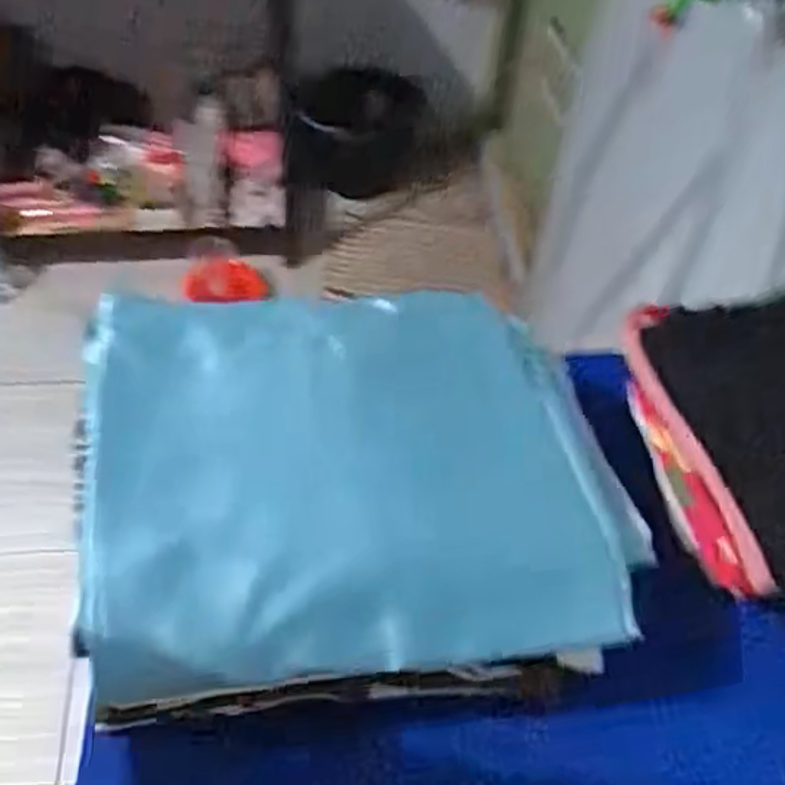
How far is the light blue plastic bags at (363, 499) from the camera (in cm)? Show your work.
Endpoints: (77, 546), (653, 546)
True size ≈ 37.7 cm
Apparent size = 653 − 77 = 576 px
Focal length ≈ 850 px
Distance = focal length × true size ÷ apparent size = 850 × 37.7 ÷ 576 = 55.6 cm
